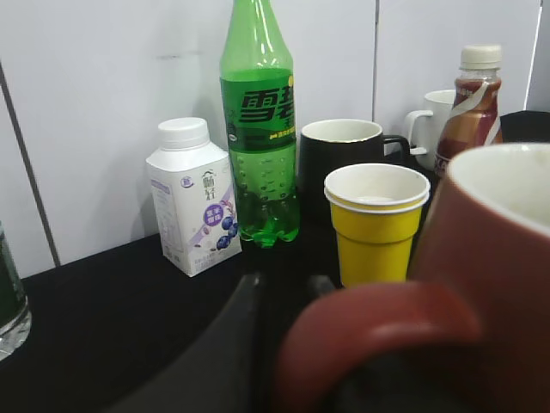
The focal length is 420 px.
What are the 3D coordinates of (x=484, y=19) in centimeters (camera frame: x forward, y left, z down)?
(65.0, -31.8, -26.3)

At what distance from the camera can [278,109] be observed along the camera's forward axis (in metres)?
0.337

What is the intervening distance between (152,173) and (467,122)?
0.276 meters

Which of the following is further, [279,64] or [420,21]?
[420,21]

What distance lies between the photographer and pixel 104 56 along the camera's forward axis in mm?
353

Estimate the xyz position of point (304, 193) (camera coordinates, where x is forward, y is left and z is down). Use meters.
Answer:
(0.433, -0.030, 0.001)

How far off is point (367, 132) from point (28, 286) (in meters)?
0.341

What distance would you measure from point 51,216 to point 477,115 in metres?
0.378

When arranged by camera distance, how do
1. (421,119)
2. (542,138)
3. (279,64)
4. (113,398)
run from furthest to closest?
(542,138) → (421,119) → (279,64) → (113,398)

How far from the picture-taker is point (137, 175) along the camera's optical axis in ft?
1.307

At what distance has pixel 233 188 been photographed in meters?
0.362

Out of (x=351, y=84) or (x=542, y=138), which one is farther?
(x=542, y=138)

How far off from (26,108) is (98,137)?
0.188 feet

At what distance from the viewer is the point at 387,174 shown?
327mm

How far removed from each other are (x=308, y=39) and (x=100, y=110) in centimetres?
23.4

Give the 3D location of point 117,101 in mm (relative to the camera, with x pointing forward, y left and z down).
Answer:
(369, 137, -78)

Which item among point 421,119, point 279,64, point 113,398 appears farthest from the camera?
point 421,119

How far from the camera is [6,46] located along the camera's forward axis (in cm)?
31.3

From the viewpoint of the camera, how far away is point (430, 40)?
587 millimetres

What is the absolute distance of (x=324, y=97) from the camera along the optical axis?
19.84 inches

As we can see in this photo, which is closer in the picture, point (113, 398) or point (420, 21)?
point (113, 398)

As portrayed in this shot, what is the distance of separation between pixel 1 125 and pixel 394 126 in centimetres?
46.2

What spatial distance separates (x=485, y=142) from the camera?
1.234ft
